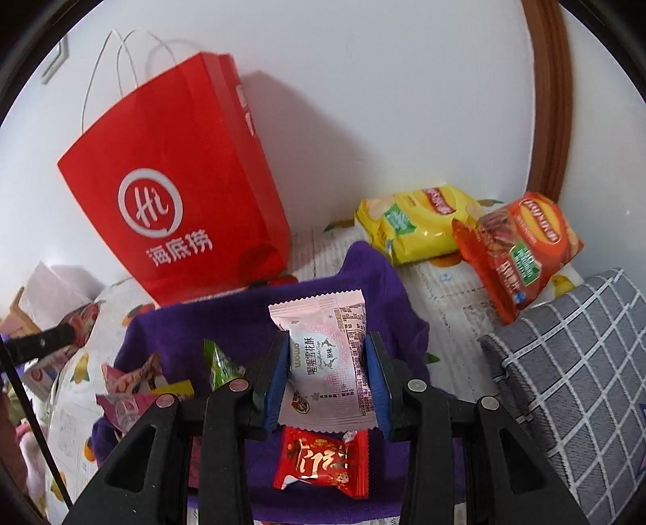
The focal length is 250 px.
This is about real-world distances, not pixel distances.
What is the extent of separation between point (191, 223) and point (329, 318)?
0.626ft

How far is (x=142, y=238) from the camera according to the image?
228mm

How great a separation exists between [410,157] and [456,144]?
0.266 ft

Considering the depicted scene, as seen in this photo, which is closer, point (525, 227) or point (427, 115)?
point (525, 227)

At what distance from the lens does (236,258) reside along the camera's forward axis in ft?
0.887

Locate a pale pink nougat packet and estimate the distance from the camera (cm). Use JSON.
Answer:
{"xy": [323, 364], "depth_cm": 10.6}

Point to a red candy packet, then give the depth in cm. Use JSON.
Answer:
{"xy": [323, 460], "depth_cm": 12.8}

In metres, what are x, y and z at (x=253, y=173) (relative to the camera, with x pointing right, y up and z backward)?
(-0.077, 0.105, -0.232)

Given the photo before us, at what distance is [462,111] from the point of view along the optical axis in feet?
0.879

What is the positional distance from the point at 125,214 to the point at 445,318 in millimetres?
354

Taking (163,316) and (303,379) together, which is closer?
(303,379)

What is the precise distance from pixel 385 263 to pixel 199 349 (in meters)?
0.216

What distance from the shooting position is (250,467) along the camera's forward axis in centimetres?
14.6

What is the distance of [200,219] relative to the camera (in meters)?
0.227

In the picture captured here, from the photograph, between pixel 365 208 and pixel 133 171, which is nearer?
pixel 133 171

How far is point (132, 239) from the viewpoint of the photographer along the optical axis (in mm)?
226

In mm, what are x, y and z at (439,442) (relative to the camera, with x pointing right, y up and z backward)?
(30, -45, -51)

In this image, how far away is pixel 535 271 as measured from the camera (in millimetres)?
187

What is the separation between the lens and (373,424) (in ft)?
0.320
